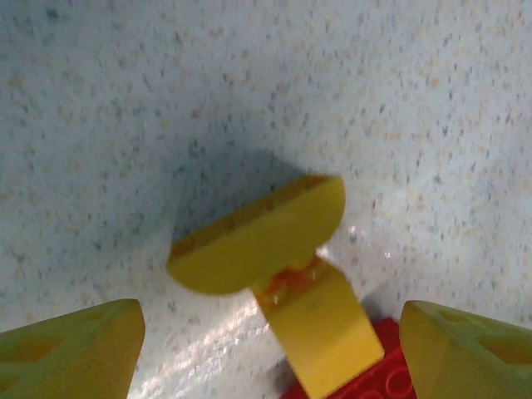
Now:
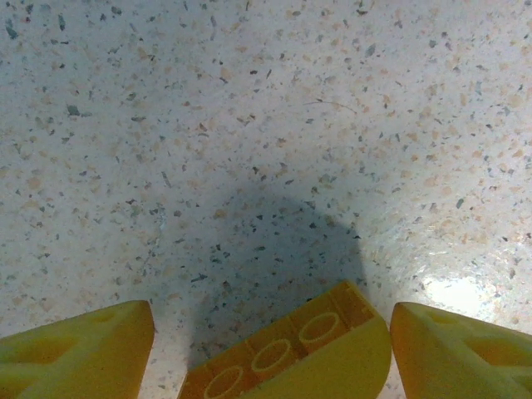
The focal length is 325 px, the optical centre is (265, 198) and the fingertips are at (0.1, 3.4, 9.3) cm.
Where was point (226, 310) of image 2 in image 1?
[204, 198]
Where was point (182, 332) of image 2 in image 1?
[166, 219]
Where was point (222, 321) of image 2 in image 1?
[200, 207]
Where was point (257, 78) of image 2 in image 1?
out of view
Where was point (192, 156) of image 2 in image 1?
[169, 63]
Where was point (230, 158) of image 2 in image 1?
[203, 65]
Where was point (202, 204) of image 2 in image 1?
[180, 105]
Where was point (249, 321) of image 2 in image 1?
[224, 205]
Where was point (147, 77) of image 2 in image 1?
out of view
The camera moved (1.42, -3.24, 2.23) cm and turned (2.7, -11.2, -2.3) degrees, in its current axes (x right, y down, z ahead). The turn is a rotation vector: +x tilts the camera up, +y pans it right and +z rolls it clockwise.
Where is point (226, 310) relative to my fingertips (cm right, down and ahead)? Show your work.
Match in image 1: (204, 198)
Lens distortion: small
With the camera's turn undone = (204, 198) rotated by (-2.7, 11.2, 2.3) degrees = (268, 212)
Parallax in y = 212 - 310 = -98 px
Pixels from centre = 212 - 198 = 14 px
Depth = (focal length * move down - pixels from centre * move ahead) / parallax = (325 * (-3.24) - 14 * 2.23) / (-98) = (-1053 - 31.22) / (-98) = -1084.22 / (-98) = 11.1 cm
Right of the camera = (x - centre x) * depth / focal length = (226 - 265) * 11.1 / 325 = -1.3 cm
Down from the camera = (y - centre y) * depth / focal length = (310 - 198) * 11.1 / 325 = 3.8 cm
Offset = (right, down, depth) - fingertips = (-1.3, 3.8, 11.1) - (0.1, 3.4, 9.3) = (-1.4, 0.4, 1.8) cm
Would closing now pinch that exact spot? maybe
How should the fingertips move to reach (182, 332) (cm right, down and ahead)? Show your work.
Match in image 1: (166, 219)
Lens distortion: small
With the camera's turn undone = (166, 219) rotated by (-2.7, 11.2, 2.3) degrees = (231, 231)
Parallax in y = 231 - 332 = -101 px
Pixels from centre = 231 - 198 = 33 px
Depth = (focal length * move down - pixels from centre * move ahead) / parallax = (325 * (-3.24) - 33 * 2.23) / (-101) = (-1053 - 73.59) / (-101) = -1126.59 / (-101) = 11.2 cm
Right of the camera = (x - centre x) * depth / focal length = (182 - 265) * 11.2 / 325 = -2.9 cm
Down from the camera = (y - centre y) * depth / focal length = (332 - 198) * 11.2 / 325 = 4.6 cm
Offset = (right, down, depth) - fingertips = (-2.9, 4.6, 11.2) - (0.1, 3.4, 9.3) = (-3.0, 1.2, 1.9) cm
Would closing now pinch that exact spot? no
